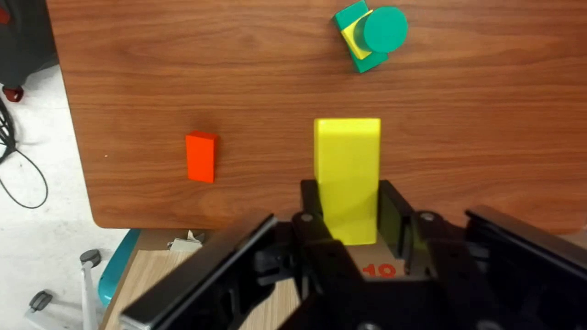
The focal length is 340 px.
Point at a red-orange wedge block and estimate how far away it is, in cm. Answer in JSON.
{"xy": [201, 156], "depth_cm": 36.8}
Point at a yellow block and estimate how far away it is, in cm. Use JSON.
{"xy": [347, 179], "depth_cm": 16.1}
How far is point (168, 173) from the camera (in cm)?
39.8
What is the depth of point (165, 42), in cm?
35.1
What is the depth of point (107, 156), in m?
0.40
